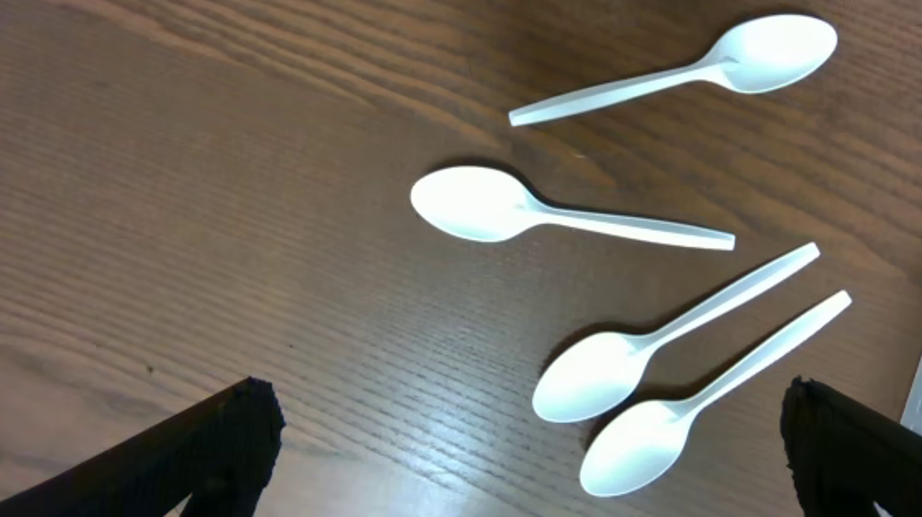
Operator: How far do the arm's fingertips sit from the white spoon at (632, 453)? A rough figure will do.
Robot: 0.21 m
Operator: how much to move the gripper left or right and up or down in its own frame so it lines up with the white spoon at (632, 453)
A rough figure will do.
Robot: 0.06 m to the right / 0.16 m down
